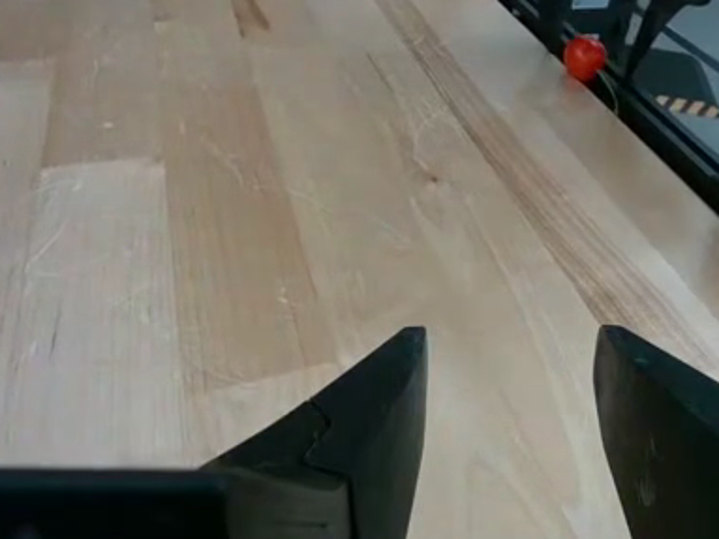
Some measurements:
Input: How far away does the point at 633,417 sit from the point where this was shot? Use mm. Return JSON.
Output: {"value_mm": 82}
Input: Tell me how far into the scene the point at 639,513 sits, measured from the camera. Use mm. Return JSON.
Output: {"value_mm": 82}
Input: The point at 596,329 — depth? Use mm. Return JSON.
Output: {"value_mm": 211}
